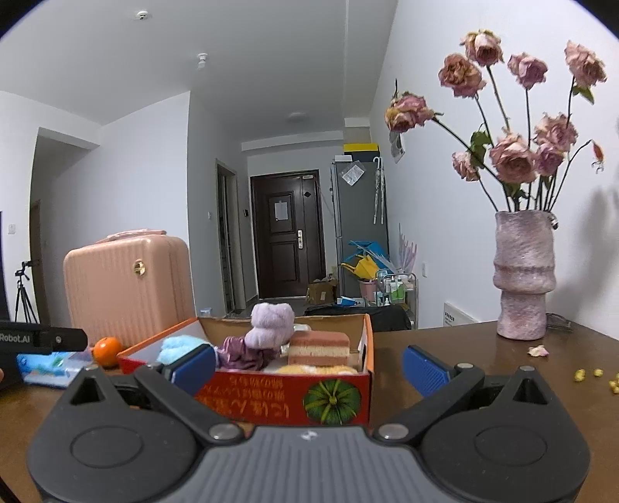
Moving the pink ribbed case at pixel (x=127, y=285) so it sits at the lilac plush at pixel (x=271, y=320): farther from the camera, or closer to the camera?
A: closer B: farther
A
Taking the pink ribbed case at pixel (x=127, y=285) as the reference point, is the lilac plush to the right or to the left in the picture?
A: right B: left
A
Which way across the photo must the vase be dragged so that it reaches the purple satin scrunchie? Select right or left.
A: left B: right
A
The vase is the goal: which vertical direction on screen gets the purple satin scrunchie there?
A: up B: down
A
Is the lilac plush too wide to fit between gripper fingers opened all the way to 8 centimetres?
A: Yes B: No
B
